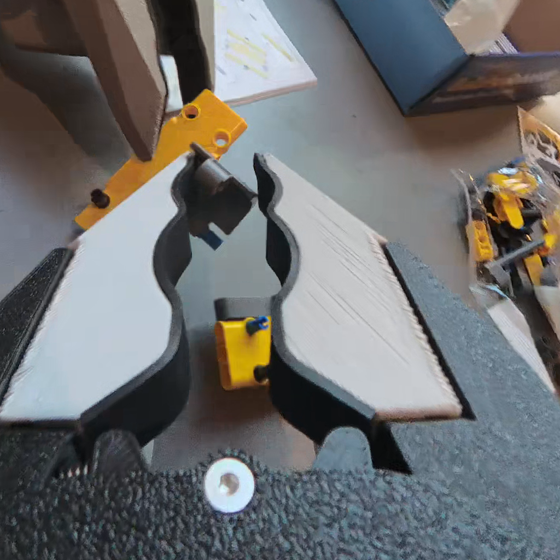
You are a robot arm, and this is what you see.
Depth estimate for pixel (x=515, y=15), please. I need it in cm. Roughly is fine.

42

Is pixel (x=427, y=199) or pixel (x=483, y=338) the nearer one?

pixel (x=483, y=338)

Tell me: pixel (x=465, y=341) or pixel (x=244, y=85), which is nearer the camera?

pixel (x=465, y=341)

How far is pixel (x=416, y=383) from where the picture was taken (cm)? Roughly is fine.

7

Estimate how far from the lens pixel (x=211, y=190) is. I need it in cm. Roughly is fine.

13

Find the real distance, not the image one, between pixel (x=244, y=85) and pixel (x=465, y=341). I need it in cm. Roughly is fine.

20

